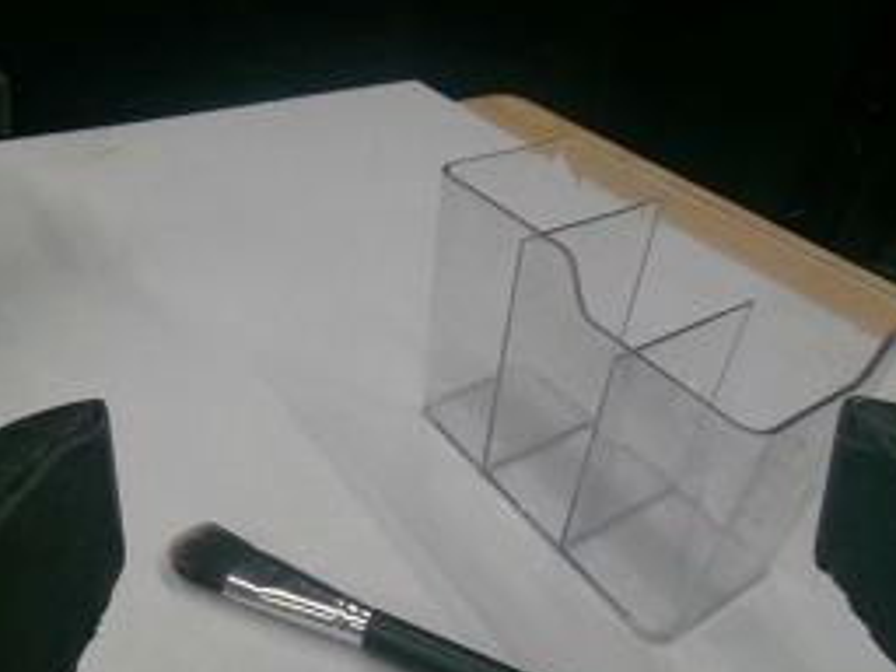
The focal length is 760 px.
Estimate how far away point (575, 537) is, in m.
0.244
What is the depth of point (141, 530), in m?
0.252
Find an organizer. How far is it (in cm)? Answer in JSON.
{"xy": [631, 400], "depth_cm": 20.1}
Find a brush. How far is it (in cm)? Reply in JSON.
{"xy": [222, 561], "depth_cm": 23.1}
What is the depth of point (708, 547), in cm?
19.9
